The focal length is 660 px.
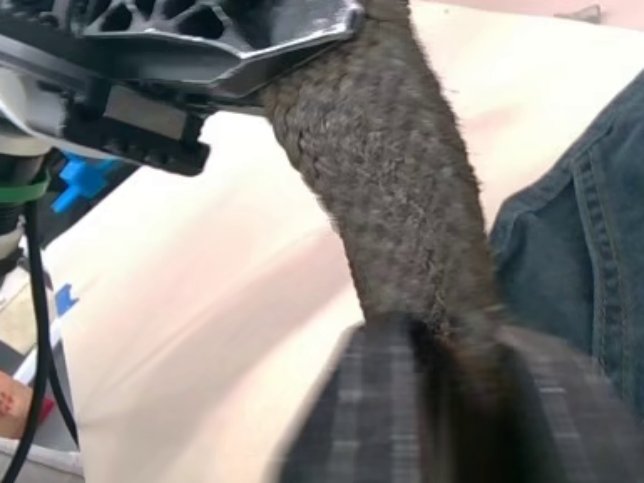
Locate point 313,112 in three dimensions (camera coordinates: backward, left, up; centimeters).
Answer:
(-10.9, 0.1, 2.1)

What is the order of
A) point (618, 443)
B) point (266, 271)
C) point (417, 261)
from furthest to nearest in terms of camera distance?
point (266, 271) → point (417, 261) → point (618, 443)

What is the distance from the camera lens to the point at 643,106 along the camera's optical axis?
28.8 cm

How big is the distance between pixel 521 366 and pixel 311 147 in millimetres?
50

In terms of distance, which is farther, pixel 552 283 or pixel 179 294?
pixel 179 294

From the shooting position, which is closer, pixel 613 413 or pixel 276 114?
pixel 613 413

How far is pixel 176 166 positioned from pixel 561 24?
0.311m

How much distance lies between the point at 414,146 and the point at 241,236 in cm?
35.9

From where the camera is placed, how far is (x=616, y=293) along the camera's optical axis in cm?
23.2

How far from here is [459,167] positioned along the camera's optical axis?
0.306 feet

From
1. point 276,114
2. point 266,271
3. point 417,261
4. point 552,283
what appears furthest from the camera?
point 266,271

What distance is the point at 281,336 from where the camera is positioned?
13.88 inches

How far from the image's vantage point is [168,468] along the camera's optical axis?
0.334m

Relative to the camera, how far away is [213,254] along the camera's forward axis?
45.7cm

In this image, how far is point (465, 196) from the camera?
92 mm

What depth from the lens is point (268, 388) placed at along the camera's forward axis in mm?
330

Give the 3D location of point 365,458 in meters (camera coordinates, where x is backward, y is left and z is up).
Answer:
(-0.061, -0.004, -0.021)

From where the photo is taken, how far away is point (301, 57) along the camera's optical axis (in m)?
0.113

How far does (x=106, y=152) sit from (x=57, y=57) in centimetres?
2.3

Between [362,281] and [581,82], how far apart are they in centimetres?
28.8

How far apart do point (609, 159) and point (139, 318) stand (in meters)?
0.318

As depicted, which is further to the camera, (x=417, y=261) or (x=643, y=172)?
(x=643, y=172)

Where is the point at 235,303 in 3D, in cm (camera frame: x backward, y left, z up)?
(-40.1, 5.1, -3.7)
